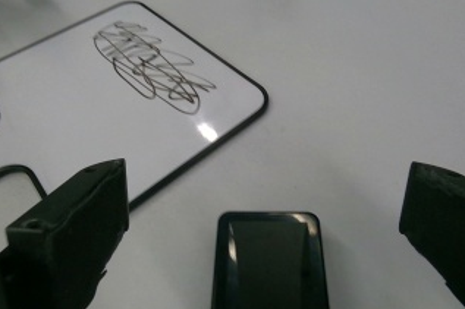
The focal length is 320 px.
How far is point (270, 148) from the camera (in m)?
0.204
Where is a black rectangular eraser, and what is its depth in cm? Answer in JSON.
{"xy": [269, 267], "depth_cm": 13.5}
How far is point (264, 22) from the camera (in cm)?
28.4
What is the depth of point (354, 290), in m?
0.153
